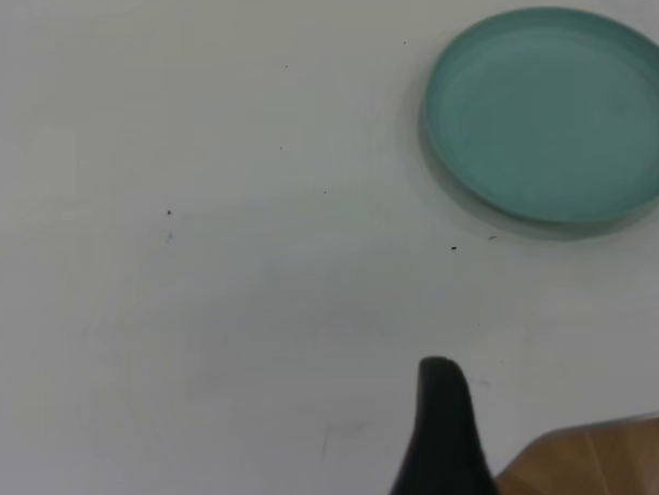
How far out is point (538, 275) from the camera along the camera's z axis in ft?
1.50

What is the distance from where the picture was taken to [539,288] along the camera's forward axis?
0.45 meters

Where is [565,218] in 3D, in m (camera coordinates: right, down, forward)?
(0.168, -0.021, 0.472)

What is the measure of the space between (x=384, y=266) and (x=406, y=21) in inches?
9.21

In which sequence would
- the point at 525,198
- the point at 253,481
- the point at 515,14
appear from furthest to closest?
the point at 515,14, the point at 525,198, the point at 253,481

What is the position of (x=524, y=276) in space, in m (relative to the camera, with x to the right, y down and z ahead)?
(0.135, 0.020, 0.459)

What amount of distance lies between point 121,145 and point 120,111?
0.04m

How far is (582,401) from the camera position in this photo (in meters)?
0.42

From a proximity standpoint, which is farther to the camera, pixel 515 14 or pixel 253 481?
pixel 515 14

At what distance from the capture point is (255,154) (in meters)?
0.52

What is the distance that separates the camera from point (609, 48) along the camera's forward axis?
544 millimetres

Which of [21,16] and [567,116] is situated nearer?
[567,116]

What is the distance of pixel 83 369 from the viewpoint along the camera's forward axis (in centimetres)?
44.9

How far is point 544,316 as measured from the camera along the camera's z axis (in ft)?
1.46

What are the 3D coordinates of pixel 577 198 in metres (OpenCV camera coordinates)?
(0.179, -0.035, 0.480)

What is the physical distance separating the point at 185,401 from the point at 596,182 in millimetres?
328

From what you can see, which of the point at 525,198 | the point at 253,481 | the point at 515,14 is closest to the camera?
the point at 253,481

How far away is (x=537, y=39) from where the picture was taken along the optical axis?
551 mm

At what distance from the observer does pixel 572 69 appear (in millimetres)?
535

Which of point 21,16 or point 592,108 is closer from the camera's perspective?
point 592,108

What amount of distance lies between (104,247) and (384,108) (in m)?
0.24

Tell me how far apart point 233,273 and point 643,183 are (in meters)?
0.30

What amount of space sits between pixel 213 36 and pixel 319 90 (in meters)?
0.11
